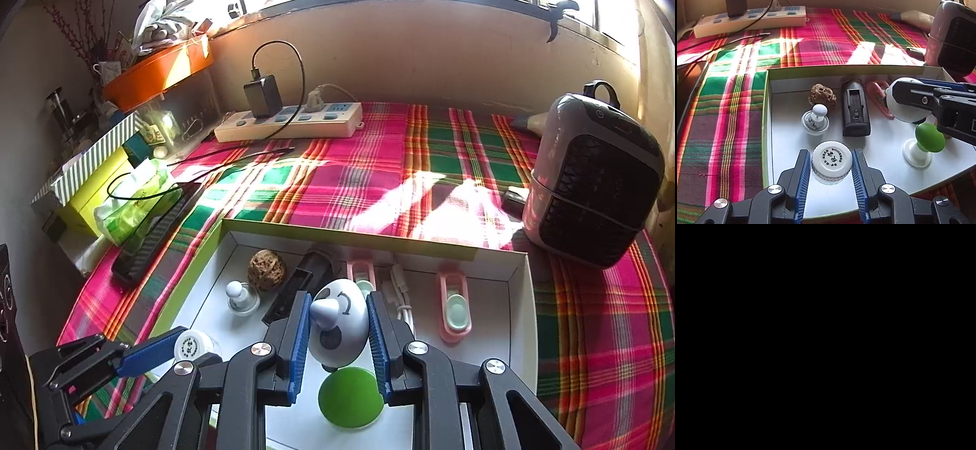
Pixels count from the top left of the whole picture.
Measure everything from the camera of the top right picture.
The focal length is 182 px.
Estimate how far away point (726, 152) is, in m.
0.15
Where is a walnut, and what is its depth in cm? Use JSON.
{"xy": [821, 94], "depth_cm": 17.1}
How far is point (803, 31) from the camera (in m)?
0.32
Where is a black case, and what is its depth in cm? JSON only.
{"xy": [855, 111], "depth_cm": 17.1}
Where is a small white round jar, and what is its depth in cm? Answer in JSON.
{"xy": [831, 164], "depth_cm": 10.9}
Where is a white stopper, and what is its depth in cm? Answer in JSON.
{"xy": [815, 120], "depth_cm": 15.8}
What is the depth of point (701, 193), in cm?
11.6
